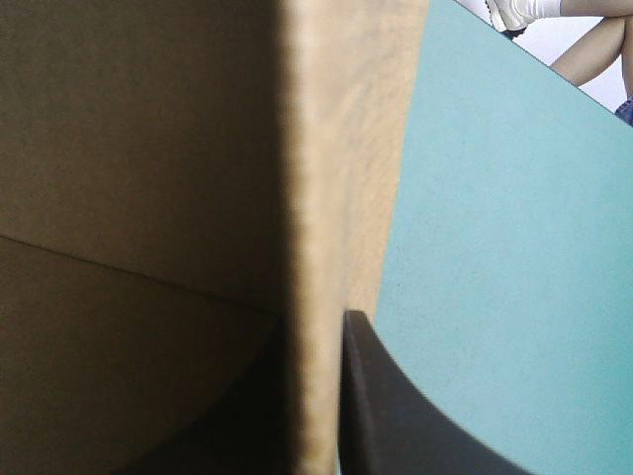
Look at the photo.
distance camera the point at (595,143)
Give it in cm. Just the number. 53.7
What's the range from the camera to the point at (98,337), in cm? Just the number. 18.6
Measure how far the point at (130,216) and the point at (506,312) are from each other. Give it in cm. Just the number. 36.9
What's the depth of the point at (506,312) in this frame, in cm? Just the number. 45.3
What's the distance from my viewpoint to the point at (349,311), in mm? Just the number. 118
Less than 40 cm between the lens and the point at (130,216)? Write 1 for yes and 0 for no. 1
